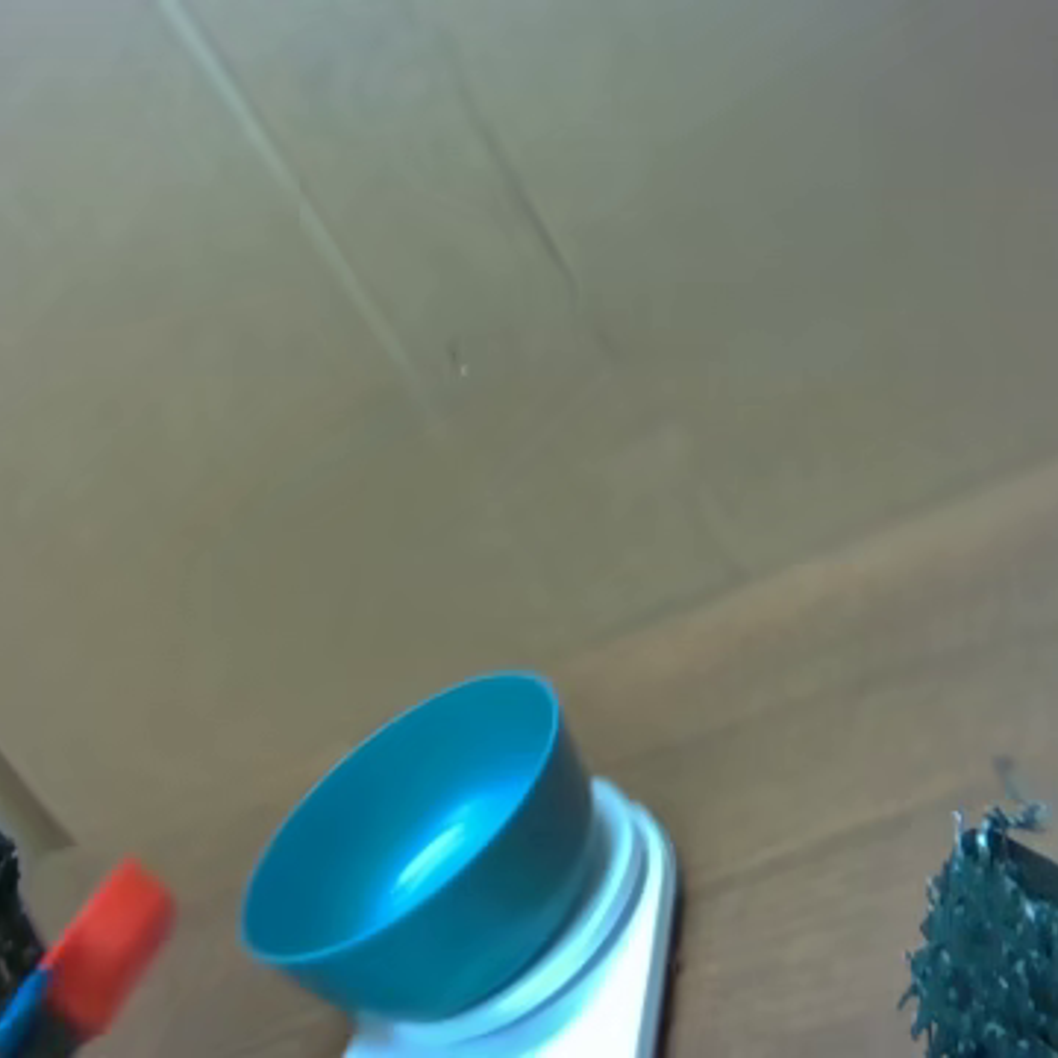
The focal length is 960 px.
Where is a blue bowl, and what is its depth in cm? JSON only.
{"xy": [465, 906], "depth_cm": 34.4}
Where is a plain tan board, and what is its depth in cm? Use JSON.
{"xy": [883, 665], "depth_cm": 47.7}
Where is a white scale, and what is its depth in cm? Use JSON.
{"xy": [583, 1009], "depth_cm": 36.1}
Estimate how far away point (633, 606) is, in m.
0.689
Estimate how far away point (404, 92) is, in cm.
59.2
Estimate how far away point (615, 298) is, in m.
0.603
